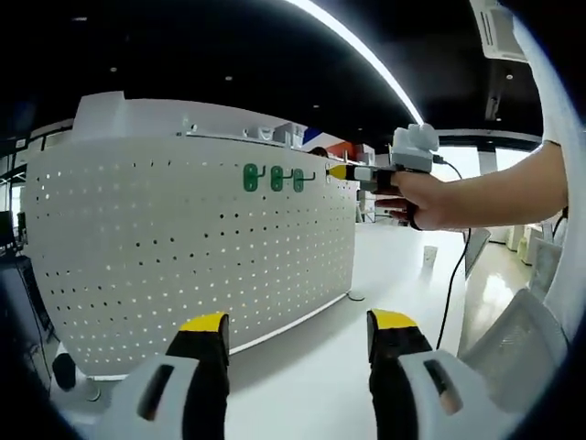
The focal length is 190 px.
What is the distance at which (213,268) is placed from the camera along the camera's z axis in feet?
0.888

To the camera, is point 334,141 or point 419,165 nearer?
point 419,165

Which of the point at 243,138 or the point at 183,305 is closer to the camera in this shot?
the point at 183,305

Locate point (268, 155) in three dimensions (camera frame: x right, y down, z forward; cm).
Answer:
(-4.6, -11.7, 31.5)

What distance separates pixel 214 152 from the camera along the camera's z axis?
252mm

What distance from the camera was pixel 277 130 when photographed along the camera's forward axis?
2.883m

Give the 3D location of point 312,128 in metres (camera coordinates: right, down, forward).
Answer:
(0.363, -2.043, 3.812)

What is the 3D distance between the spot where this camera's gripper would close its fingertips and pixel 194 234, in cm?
18.9

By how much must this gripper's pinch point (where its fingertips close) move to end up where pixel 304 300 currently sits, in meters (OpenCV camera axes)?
(0.022, 0.122, 0.292)

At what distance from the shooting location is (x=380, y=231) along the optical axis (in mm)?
1555

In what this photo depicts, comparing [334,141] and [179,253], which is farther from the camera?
[334,141]

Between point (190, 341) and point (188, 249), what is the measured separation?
20.6 cm

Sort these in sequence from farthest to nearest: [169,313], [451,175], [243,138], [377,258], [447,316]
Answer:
[451,175], [243,138], [377,258], [447,316], [169,313]

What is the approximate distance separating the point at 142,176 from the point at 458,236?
6.267ft

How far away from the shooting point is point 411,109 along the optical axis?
244.5 cm

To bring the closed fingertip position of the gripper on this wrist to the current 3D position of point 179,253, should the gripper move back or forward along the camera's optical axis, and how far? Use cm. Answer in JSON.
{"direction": "forward", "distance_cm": 10.9}

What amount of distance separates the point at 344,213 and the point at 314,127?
3.855 metres

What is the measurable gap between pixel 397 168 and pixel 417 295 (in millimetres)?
435

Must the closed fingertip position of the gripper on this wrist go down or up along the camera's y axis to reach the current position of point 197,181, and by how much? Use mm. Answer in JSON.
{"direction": "up", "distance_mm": 110}

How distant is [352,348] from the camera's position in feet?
1.023

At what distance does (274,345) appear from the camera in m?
0.333

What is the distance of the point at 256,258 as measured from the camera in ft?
1.055

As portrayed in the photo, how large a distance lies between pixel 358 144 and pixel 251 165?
5.081 metres

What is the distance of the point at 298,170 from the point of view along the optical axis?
36.4cm

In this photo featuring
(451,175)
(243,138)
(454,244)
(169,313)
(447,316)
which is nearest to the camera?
(169,313)

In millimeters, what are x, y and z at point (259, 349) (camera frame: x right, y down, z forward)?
(-70, 244, 316)

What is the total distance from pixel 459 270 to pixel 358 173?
28.48 inches
